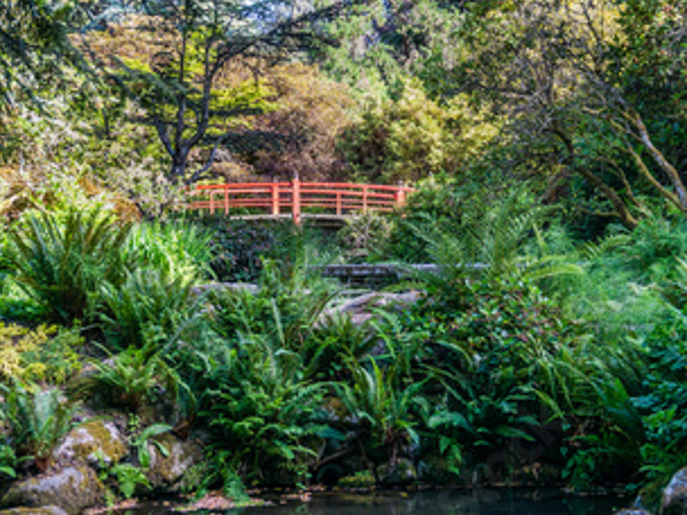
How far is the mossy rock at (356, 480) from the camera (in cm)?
646.1
